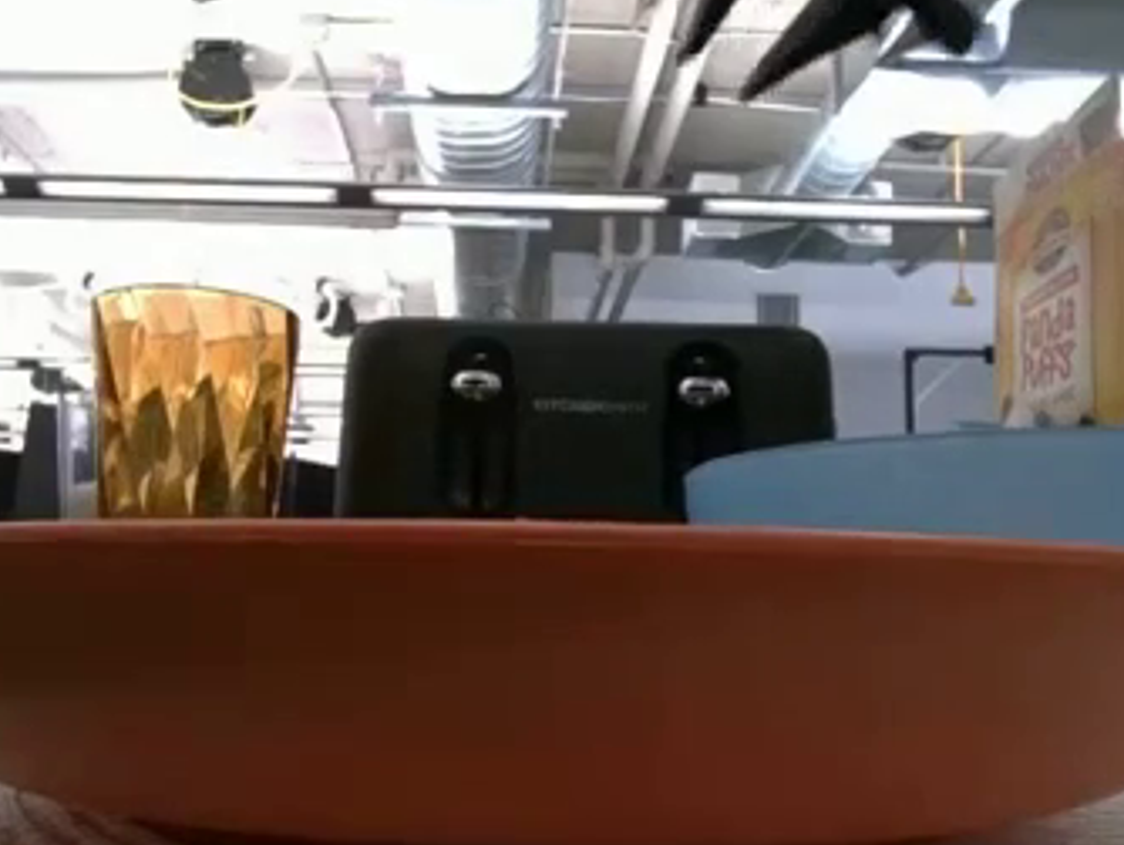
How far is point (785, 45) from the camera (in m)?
0.565
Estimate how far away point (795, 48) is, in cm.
55.3
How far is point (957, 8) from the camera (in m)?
0.525
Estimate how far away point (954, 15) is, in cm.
52.4
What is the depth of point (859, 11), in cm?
53.4
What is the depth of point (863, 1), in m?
0.536
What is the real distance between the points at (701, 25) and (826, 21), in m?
0.060
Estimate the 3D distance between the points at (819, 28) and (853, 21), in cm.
1.8
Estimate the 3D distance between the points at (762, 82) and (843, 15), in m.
0.053
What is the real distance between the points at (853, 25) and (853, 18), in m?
0.004
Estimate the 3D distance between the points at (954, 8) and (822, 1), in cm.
6.5
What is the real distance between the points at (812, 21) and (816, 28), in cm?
1.0
